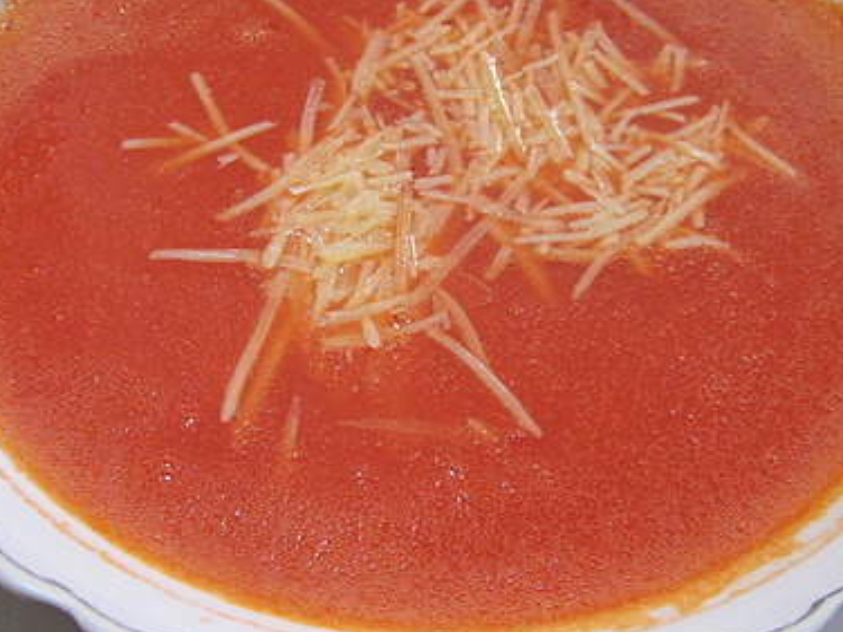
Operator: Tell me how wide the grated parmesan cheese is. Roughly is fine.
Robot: 8 centimetres.
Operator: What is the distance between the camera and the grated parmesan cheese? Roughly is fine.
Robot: 28 centimetres.
